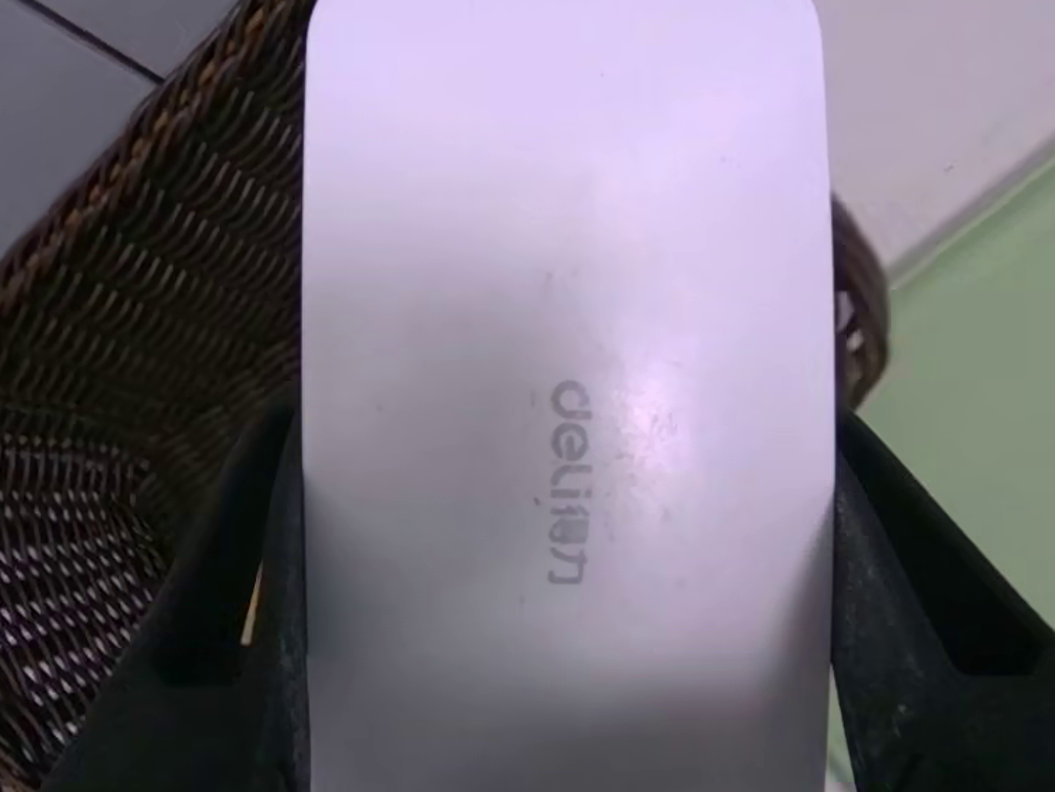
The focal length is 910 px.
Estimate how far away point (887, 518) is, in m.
0.11
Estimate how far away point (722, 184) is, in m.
0.11
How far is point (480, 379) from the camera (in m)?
0.11
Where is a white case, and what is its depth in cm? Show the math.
Location: (572, 374)
Edge pixels: (304, 425), (833, 425)
Size in pixels = 833 - 304 = 529 px
Physical size: about 6.7 cm
Distance from the camera = focal length * physical size / size in pixels = 910 * 6.7 / 529 = 11.5 cm
